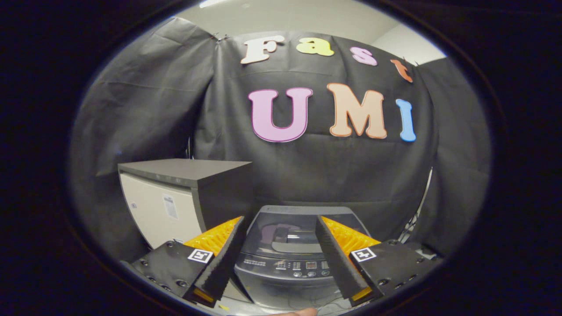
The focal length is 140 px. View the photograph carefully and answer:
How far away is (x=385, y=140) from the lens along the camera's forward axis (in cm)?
62.0

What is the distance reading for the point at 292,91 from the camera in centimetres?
62.1

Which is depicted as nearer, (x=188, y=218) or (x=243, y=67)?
(x=188, y=218)

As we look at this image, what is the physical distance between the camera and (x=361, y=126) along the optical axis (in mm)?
608

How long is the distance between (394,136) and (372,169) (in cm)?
26.3

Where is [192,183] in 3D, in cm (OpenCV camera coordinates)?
(-14.2, 3.4, 18.9)

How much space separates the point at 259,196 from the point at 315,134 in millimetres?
452

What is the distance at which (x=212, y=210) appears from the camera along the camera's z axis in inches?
9.05

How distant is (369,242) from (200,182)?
233 millimetres

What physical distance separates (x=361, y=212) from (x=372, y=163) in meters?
0.32

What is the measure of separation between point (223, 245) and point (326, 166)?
63.3 cm

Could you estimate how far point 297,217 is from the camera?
1.551 feet

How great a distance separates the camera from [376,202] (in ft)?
2.19

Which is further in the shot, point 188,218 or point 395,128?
point 395,128

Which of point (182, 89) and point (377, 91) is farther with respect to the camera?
point (377, 91)

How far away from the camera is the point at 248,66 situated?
2.074 feet

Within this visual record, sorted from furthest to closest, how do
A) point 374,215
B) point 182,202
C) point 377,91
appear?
point 374,215, point 377,91, point 182,202

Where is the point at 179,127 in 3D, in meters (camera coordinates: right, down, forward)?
(-0.522, -0.212, 0.560)

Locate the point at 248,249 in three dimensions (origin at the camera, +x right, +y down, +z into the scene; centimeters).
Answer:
(-8.8, 24.3, 29.2)

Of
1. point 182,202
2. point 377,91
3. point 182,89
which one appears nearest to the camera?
point 182,202

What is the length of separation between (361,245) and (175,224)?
0.32m

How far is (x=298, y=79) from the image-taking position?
613mm

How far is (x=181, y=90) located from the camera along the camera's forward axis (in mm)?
491
